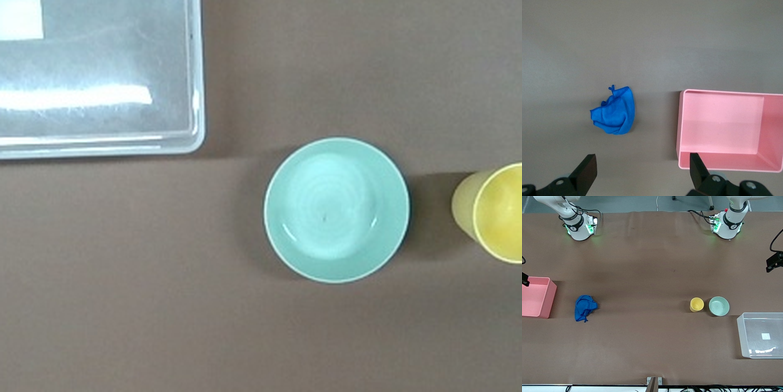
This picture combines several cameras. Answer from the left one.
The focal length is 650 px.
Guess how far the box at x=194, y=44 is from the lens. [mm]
I'd say 485 mm.
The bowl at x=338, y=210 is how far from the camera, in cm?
It's 58.4 cm away.
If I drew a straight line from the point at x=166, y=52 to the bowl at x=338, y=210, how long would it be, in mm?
That's roughly 204 mm.
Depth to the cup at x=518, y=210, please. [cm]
It's 55.4 cm away.
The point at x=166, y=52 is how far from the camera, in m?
The camera is 0.567 m from the point at x=166, y=52.
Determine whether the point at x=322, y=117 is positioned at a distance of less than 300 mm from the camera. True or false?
False
